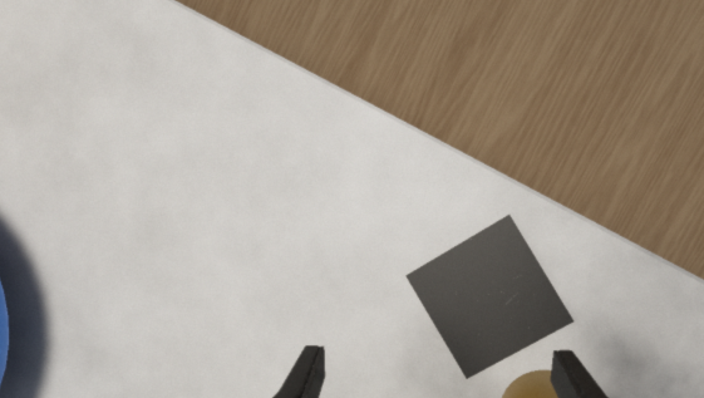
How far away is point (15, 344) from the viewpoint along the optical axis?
344 mm

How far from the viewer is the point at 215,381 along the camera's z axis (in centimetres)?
30.4

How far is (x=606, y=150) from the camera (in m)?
0.90

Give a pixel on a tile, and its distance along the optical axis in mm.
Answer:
(488, 296), 255 mm

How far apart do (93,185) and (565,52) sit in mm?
852

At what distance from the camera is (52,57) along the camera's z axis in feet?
1.11

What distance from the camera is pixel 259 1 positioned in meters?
1.11

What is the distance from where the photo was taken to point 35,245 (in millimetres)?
340

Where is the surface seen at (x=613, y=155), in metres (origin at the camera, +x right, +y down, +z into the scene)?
(0.479, -0.081, 0.898)

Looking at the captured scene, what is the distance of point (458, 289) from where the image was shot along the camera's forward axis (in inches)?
10.22

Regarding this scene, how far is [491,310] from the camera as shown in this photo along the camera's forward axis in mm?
254

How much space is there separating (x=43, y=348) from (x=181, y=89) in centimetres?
18.2

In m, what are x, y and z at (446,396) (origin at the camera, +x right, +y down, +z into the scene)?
(0.051, 0.105, 0.264)
